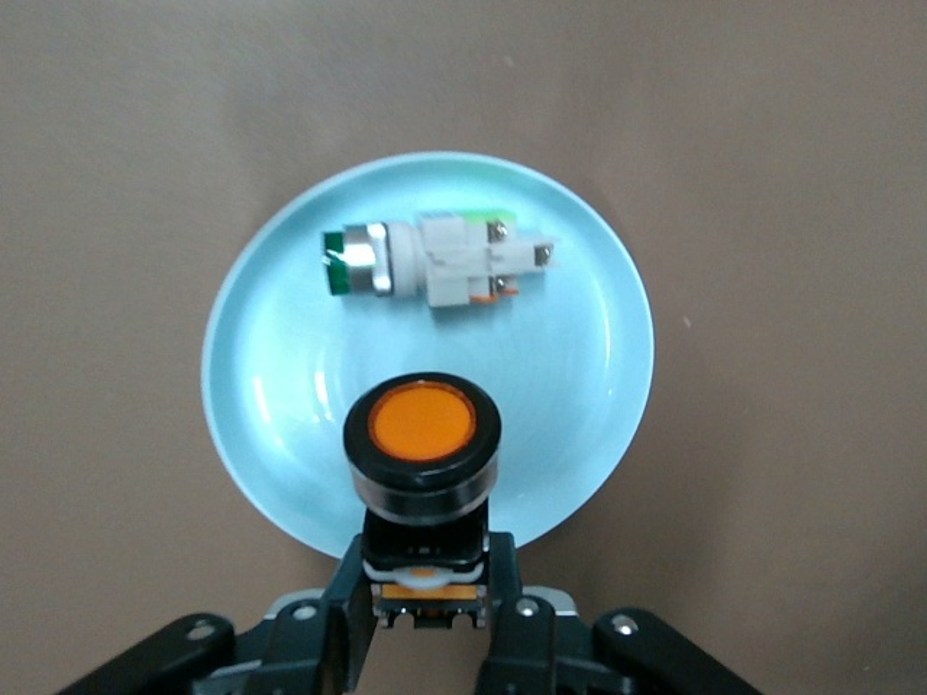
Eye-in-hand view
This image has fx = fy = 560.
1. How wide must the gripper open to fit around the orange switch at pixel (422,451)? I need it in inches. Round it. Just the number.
1
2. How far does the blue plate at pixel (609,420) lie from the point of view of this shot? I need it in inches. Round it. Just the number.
10
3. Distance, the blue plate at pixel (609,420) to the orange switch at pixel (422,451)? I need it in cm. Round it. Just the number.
16
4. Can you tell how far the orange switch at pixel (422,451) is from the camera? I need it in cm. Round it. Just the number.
12
